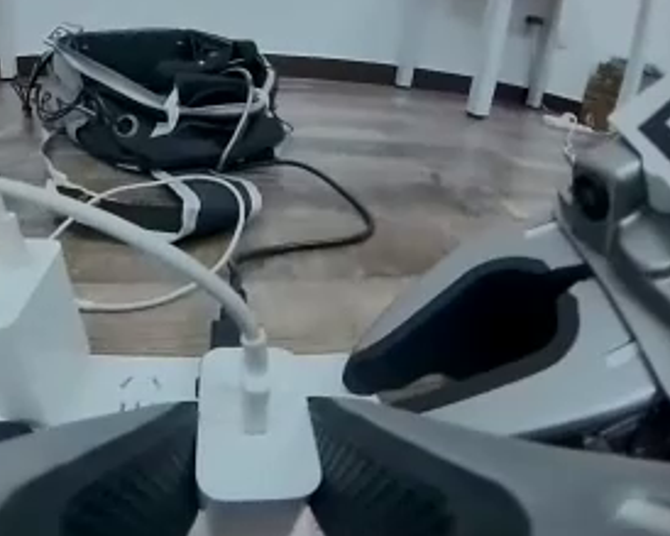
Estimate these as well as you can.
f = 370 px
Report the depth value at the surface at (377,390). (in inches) about 6.7 in
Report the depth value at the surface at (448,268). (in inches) about 6.6 in
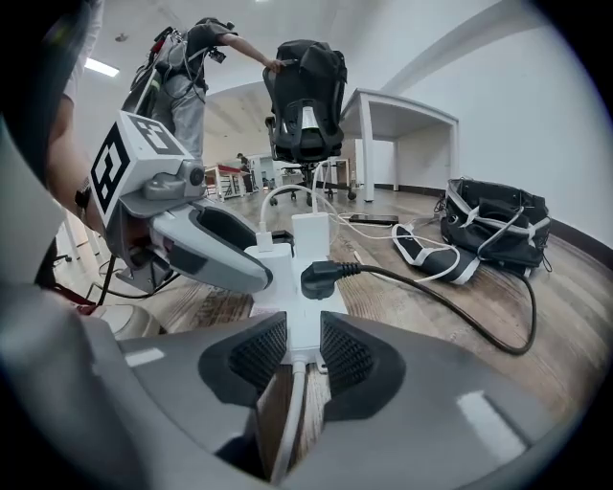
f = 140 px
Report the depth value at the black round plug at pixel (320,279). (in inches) about 5.2 in
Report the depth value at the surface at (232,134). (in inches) about 188.9 in
